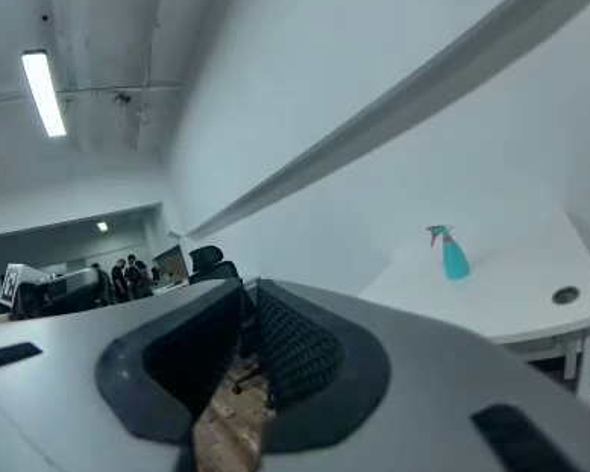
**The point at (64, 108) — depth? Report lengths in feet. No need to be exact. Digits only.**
5

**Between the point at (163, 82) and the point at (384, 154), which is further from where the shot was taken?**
point at (163, 82)

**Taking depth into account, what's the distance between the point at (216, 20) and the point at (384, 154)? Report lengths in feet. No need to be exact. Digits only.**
5

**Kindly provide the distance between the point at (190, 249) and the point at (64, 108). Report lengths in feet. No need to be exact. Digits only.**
8

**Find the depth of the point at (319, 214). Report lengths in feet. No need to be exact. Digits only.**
5

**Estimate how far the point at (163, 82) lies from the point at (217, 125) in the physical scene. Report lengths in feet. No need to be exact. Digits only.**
4

